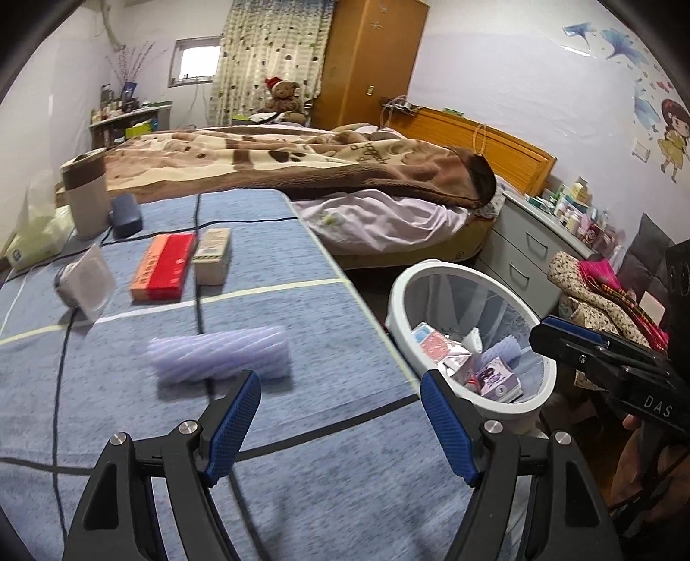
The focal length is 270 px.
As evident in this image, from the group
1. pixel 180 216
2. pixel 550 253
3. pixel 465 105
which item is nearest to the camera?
pixel 180 216

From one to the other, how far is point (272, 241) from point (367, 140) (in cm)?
94.7

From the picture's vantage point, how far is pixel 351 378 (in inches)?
8.25

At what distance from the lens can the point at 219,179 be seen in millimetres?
593

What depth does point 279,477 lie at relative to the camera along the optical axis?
14.1 centimetres

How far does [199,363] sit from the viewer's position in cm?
16.8

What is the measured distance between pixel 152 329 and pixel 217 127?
5.832 ft

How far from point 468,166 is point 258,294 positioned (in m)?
0.914

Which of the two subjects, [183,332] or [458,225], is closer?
[183,332]

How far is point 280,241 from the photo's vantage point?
0.335 meters

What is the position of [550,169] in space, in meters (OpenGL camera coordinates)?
(0.967, 0.618, -0.833)

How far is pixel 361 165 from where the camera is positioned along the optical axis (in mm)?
664

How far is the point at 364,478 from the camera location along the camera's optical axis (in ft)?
0.493

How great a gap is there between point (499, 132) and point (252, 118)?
198.5cm

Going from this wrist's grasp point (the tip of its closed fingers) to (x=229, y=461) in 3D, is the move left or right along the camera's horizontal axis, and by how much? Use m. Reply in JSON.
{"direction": "left", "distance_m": 0.038}

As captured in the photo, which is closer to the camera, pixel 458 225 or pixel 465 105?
pixel 458 225

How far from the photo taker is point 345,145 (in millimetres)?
980

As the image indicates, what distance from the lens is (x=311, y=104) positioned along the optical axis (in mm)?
2093

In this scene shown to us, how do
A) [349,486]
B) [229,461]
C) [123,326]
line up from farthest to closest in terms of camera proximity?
[123,326], [349,486], [229,461]

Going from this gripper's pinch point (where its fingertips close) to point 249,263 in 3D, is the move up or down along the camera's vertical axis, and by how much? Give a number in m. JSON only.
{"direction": "up", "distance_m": 0.079}

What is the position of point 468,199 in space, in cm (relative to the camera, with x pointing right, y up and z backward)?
(44.3, 36.0, -80.4)

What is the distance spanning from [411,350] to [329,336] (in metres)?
0.077

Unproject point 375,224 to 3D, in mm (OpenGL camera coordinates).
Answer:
(87, 205, -670)

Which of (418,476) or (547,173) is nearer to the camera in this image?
(418,476)

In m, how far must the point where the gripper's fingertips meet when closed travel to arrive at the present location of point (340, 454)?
0.076

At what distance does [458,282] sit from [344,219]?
1.151 ft

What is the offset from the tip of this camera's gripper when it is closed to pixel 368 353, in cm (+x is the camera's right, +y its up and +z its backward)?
(2.3, -1.1, -10.3)
